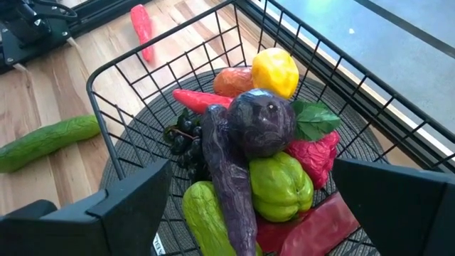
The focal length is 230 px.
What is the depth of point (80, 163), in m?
0.333
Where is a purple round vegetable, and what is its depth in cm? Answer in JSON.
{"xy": [259, 121], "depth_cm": 20.5}
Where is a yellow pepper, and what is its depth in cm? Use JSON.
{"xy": [276, 70], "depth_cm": 25.1}
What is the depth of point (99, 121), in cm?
20.5
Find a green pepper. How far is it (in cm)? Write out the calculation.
Pixel: (281, 186)
Edge pixels: (272, 156), (290, 219)
Span in pixels = sqrt((290 - 272)^2 + (219 - 156)^2) = 66 px
Physical span: about 5.8 cm
Depth = focal length * physical span / span in pixels = 230 * 5.8 / 66 = 20.2 cm
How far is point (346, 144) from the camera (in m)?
0.298
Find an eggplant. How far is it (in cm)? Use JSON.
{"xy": [227, 177], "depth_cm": 20.9}
